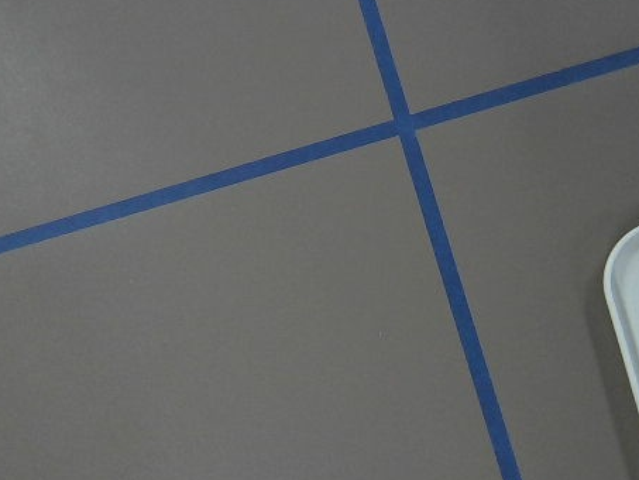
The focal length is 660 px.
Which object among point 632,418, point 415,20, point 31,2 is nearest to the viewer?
point 632,418

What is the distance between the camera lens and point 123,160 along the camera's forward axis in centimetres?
40.5

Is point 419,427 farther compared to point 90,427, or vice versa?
point 90,427

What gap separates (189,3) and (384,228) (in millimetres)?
186

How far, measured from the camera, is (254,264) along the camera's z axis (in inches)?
15.39

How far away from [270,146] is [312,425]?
0.541ft

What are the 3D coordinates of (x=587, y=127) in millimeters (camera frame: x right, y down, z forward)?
(155, -65, 371)

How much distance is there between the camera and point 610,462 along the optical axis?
0.358 metres

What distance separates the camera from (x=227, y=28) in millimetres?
402

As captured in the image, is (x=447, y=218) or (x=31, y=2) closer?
(x=447, y=218)

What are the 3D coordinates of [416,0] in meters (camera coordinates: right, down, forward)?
(0.059, -0.145, 0.389)

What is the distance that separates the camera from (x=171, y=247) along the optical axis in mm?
398

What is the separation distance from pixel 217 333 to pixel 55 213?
0.413ft

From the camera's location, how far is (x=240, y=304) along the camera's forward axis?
1.281ft

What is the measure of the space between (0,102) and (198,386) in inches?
8.57

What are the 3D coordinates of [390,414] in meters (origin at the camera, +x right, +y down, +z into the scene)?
(0.040, 0.098, 0.375)

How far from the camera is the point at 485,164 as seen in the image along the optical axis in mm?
377

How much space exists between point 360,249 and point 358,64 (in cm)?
11.2

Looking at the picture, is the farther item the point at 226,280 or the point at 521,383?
the point at 226,280

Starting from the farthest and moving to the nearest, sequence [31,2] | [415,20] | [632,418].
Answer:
[31,2] → [415,20] → [632,418]

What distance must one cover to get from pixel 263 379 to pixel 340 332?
52mm

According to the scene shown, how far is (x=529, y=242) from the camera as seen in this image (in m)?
0.371

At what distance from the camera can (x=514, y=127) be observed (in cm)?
37.6
